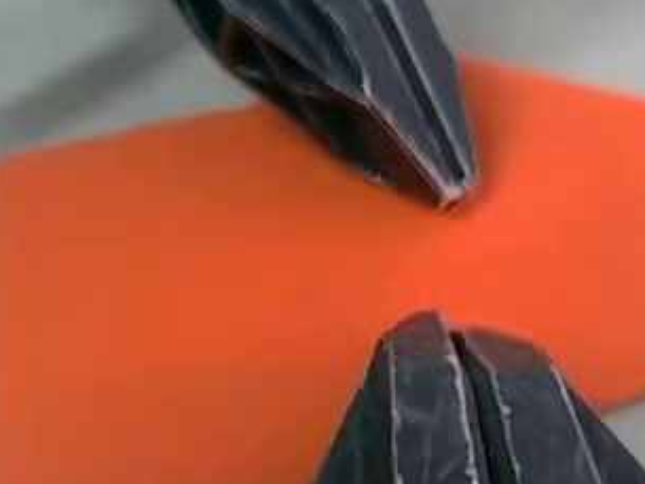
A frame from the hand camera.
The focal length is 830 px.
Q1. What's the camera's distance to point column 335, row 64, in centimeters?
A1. 11.3 centimeters or so.

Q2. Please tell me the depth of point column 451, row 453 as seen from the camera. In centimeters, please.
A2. 6.8 centimeters.

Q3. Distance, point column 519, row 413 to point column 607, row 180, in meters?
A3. That's roughly 0.056 meters.

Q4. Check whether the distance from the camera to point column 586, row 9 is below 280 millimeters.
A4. Yes

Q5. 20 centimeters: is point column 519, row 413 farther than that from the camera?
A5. No

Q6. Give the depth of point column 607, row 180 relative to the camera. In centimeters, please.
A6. Roughly 11.6 centimeters.

